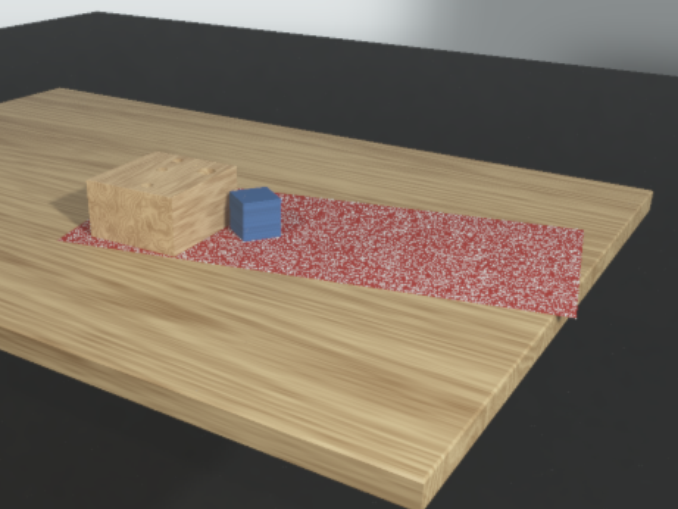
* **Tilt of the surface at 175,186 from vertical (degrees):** 89
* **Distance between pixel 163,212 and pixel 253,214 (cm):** 10.6
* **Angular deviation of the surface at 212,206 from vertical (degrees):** 0
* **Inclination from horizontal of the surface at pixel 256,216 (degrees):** 90
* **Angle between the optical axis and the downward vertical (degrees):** 67
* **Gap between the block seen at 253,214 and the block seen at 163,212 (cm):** 0.7
